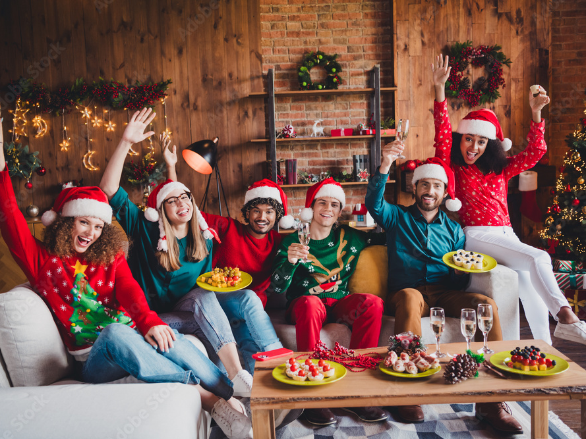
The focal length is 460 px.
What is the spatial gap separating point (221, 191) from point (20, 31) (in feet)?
7.99

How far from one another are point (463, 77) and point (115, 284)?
386 cm

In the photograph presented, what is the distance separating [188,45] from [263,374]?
372cm

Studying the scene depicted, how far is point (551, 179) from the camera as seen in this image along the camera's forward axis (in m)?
4.44

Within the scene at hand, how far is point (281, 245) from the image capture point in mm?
2355

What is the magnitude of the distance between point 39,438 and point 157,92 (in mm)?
3660

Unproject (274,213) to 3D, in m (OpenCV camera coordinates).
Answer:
(-0.10, -0.03, 2.50)

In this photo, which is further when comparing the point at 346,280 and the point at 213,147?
the point at 213,147

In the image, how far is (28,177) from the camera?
431cm

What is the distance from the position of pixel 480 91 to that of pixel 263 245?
315 centimetres

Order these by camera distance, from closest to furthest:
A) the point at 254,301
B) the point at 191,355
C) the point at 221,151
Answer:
the point at 191,355 < the point at 254,301 < the point at 221,151

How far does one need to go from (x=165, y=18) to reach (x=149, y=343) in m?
3.64

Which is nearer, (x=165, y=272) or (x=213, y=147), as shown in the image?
(x=165, y=272)

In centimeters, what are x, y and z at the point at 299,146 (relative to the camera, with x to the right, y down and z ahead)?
(6, -73, 455)

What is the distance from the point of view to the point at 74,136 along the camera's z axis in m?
4.42

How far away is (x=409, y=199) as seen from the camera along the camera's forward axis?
457cm

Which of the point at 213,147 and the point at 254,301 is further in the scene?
the point at 213,147

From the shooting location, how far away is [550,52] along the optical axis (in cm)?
450

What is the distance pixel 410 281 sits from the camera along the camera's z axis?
7.95 feet

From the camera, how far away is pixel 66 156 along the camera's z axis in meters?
4.43

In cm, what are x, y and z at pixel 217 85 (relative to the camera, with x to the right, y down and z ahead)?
(-73, -131, 444)

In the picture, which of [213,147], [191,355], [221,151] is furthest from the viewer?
[221,151]

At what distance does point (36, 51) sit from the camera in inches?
170
